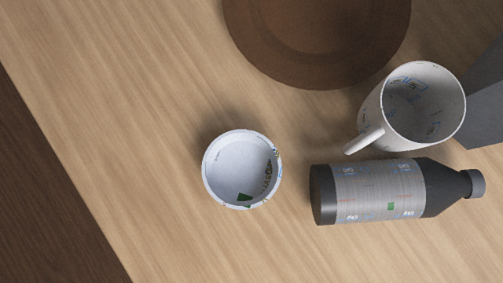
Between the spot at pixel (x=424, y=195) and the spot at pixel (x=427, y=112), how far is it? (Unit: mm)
94
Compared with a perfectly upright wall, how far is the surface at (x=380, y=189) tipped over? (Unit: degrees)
89
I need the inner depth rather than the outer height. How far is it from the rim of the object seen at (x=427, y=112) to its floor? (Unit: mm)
87
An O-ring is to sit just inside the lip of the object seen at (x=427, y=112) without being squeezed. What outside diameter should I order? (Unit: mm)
74
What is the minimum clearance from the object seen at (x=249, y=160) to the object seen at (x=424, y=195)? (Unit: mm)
31
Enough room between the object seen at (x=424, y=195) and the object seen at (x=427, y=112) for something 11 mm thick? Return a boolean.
false
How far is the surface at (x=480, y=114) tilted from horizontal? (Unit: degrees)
90
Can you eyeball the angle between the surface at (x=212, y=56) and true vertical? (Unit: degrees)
90
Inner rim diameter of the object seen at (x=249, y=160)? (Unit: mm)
76
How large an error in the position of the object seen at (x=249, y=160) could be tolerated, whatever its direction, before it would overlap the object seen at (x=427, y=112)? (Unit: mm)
63
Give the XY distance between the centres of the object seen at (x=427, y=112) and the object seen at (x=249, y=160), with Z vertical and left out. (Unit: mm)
170
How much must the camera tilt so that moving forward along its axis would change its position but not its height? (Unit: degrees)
82
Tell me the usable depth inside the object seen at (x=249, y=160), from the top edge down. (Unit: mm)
25
